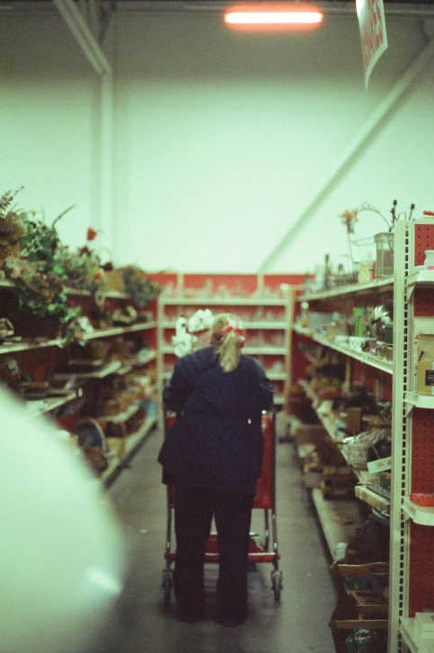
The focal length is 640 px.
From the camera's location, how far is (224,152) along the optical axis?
10.3 m

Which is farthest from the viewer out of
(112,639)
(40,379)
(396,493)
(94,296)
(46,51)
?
(46,51)

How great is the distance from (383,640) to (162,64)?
930 cm

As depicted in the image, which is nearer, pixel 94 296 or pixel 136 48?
pixel 94 296

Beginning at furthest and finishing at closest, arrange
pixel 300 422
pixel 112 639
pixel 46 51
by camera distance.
pixel 46 51, pixel 300 422, pixel 112 639

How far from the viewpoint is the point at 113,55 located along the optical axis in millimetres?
10173

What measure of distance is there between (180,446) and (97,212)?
23.8ft

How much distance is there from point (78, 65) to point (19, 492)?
787 centimetres

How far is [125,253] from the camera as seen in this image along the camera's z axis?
1056 centimetres

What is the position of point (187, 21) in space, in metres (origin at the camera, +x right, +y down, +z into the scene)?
(-0.46, -4.78, 10.07)

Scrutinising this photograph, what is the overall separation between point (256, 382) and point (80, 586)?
1740mm

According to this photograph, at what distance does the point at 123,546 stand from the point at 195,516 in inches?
54.7

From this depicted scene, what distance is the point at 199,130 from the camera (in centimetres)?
1023

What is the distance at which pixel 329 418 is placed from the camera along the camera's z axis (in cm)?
538

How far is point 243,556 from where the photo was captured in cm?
355

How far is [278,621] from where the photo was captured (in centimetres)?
356

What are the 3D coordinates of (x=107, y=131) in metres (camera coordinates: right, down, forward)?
(-1.71, -3.04, 9.98)

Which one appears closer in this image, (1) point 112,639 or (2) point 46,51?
(1) point 112,639

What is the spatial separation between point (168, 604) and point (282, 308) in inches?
263

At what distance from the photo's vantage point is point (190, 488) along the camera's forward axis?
352 centimetres

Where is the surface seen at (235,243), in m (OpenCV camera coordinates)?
(0.30, -1.37, 10.53)

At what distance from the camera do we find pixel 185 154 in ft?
33.8

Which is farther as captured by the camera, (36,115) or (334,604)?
(36,115)
